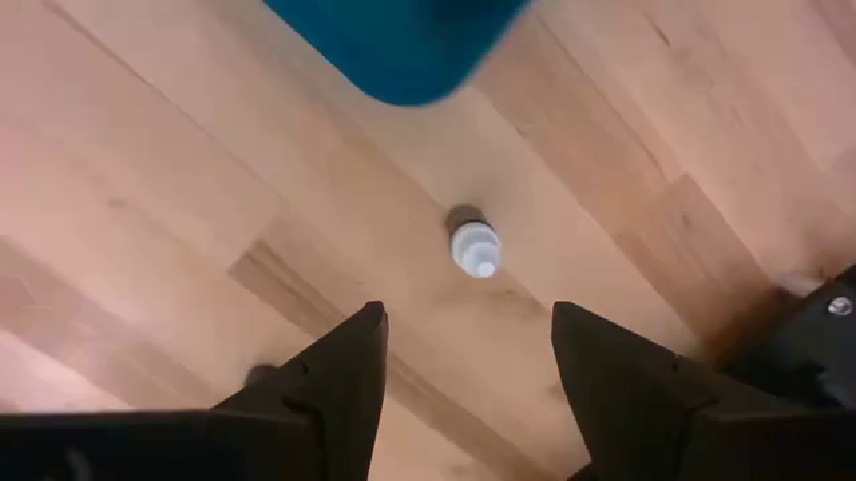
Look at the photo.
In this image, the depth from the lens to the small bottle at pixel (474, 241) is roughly 0.168 m.
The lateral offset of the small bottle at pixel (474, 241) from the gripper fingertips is 0.007 m right.
